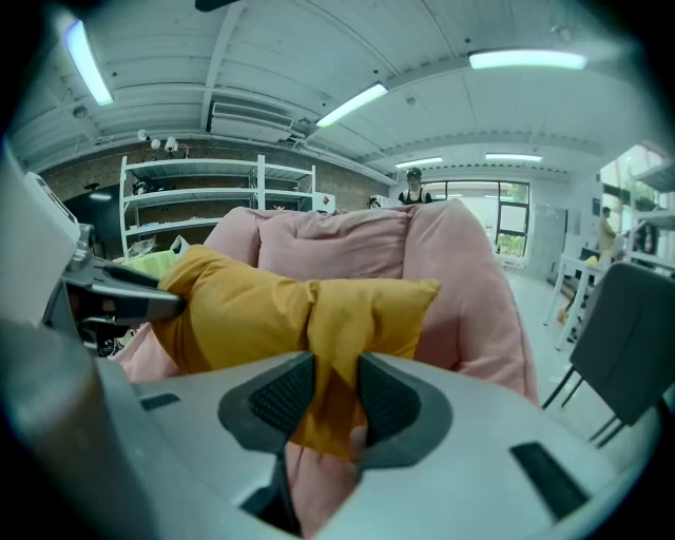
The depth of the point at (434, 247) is 9.9 in.
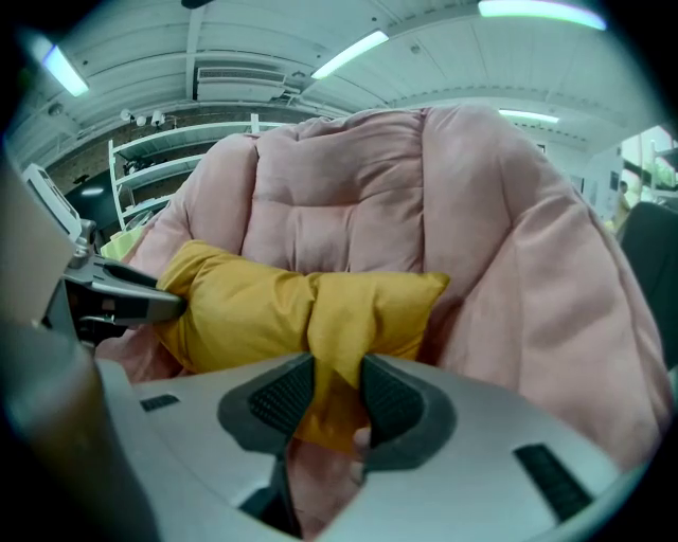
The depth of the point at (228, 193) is 10.5 in.
